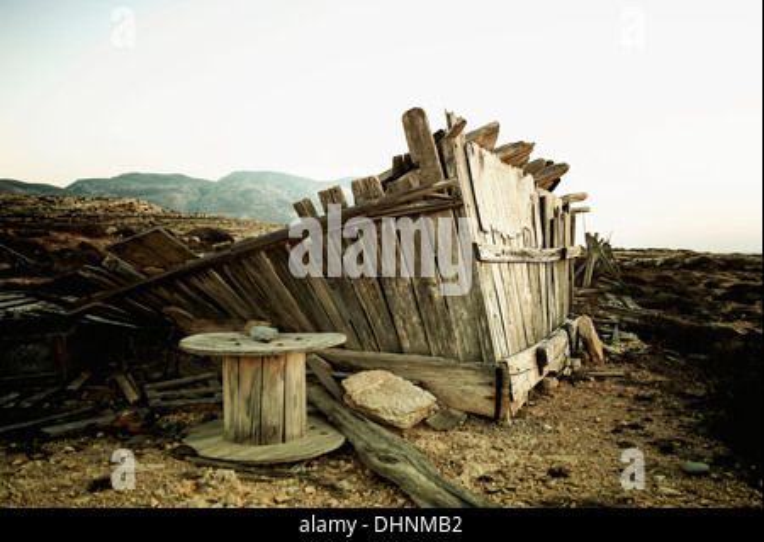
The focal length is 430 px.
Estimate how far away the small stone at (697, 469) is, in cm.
296.7
